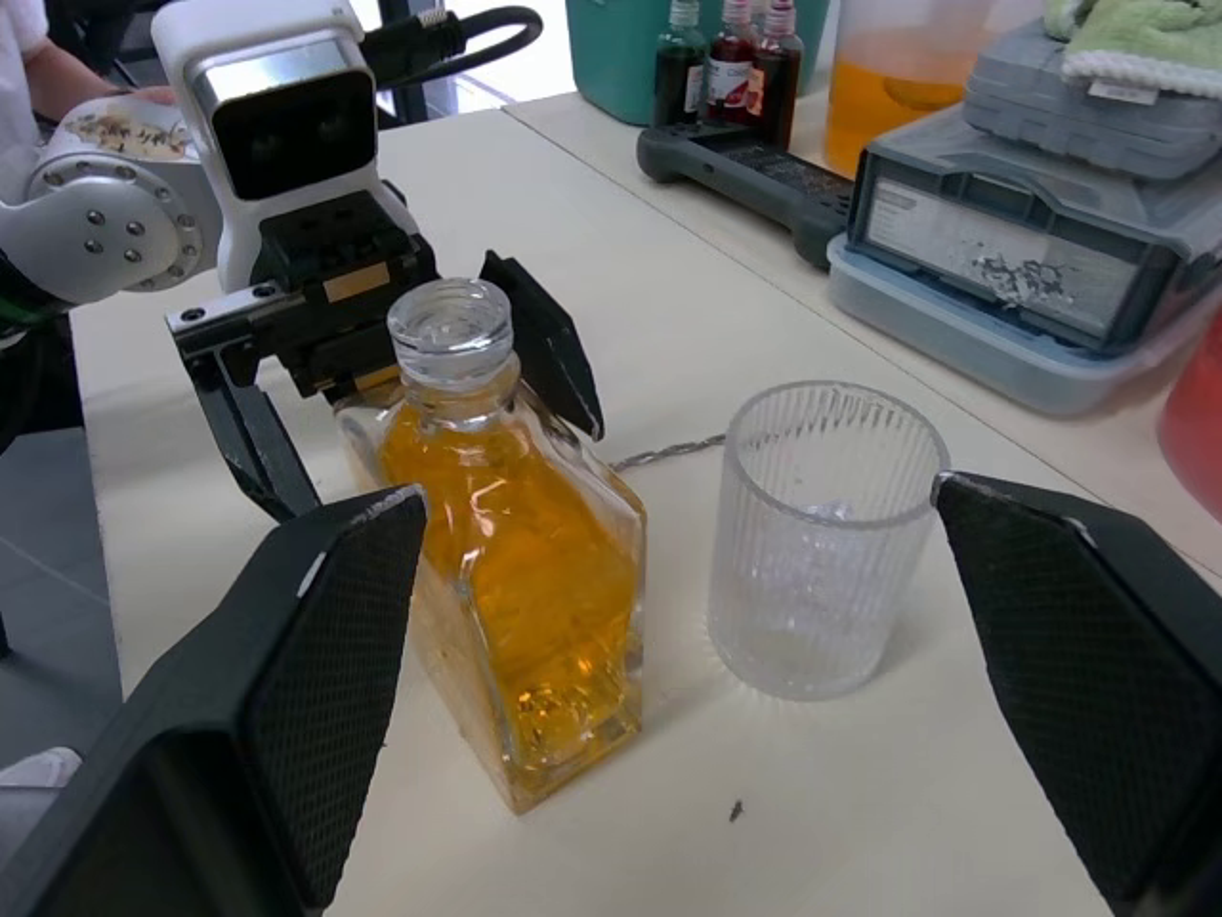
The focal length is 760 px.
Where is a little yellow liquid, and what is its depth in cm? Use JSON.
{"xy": [545, 574], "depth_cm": 17.7}
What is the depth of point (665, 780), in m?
0.246
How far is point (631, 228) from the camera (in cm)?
54.0
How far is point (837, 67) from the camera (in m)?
0.557
